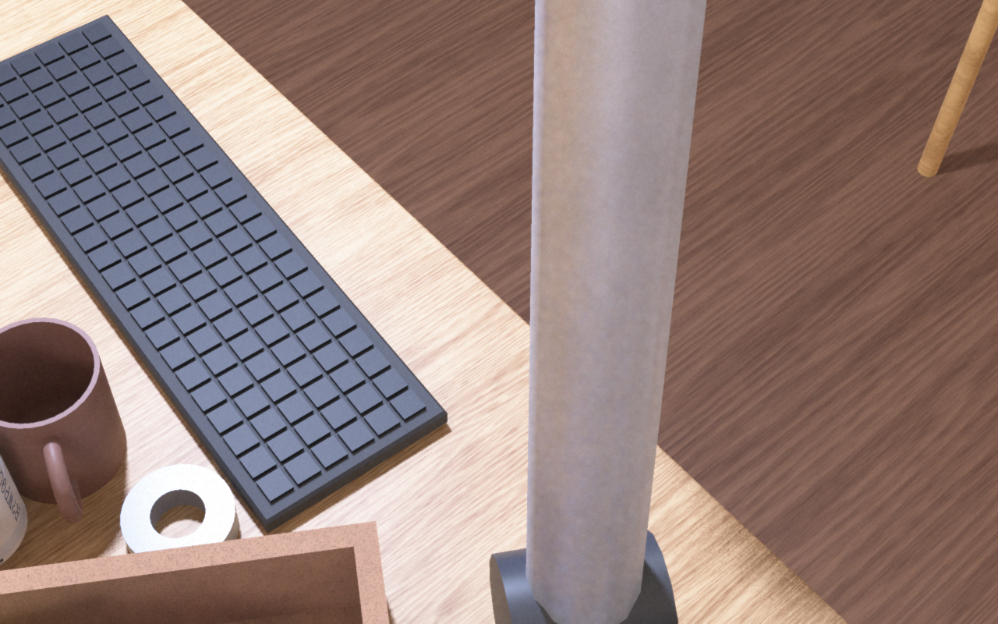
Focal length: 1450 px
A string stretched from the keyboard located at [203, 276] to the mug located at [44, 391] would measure 12.4 cm.
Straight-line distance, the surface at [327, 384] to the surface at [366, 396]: 2.6 cm.
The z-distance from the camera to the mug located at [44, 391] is 88.0 cm.
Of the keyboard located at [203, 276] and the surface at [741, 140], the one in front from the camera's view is the keyboard located at [203, 276].
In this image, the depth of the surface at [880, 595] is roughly 166.8 cm.
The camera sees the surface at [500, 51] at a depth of 217.3 cm.
